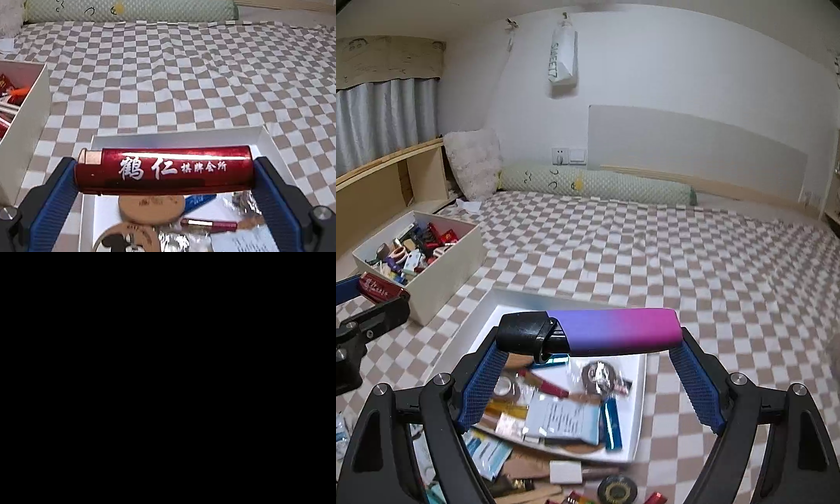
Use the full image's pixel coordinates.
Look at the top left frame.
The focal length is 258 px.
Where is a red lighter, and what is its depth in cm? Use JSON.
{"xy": [165, 169], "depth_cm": 10.5}
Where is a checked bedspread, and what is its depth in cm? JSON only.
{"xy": [207, 74], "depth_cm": 68.3}
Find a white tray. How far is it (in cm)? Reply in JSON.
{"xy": [177, 136], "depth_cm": 44.7}
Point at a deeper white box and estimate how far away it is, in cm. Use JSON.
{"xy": [5, 166], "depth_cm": 31.6}
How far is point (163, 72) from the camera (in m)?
0.672
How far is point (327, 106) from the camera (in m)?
0.582
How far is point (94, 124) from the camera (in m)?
0.514
